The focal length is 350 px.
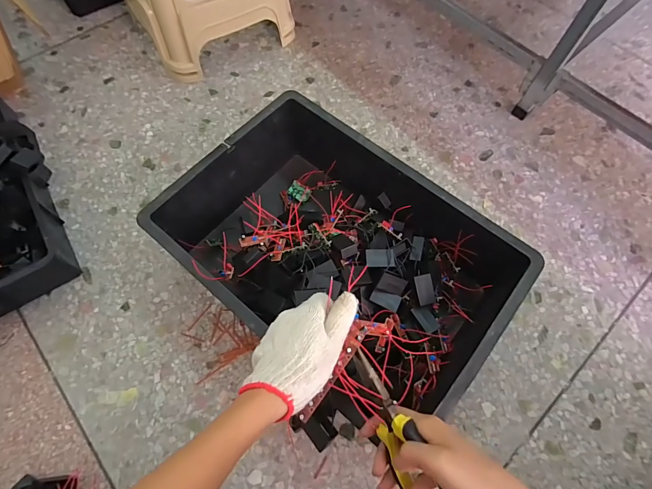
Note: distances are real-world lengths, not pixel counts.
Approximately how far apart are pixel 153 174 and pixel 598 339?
3.112 feet

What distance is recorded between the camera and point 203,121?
0.85 meters

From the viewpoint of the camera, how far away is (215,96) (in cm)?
88.2

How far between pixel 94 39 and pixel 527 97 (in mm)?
1141

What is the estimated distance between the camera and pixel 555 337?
64.2cm

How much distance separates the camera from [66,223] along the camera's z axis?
0.73 m

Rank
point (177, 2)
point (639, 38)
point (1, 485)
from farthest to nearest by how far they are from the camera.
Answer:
point (639, 38) → point (177, 2) → point (1, 485)

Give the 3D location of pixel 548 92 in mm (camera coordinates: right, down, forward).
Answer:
(494, -337, 779)

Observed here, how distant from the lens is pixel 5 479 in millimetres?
538

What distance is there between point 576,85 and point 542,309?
463 mm

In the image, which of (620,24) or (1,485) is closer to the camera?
(1,485)

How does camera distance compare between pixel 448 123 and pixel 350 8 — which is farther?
pixel 350 8

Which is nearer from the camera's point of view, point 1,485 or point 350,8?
point 1,485

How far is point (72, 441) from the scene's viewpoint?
56.3 centimetres

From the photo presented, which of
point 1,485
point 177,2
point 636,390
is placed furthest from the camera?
point 177,2

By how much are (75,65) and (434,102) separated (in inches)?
36.87

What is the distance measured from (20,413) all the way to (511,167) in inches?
41.36

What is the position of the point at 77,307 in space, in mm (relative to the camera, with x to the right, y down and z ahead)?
(-461, 116, 653)

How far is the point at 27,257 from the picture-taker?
64.9 centimetres

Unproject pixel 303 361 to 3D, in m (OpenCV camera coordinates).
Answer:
(-0.021, 0.106, 0.319)

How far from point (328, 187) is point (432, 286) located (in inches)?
12.22

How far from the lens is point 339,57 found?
944mm

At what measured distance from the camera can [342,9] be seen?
1.03 meters
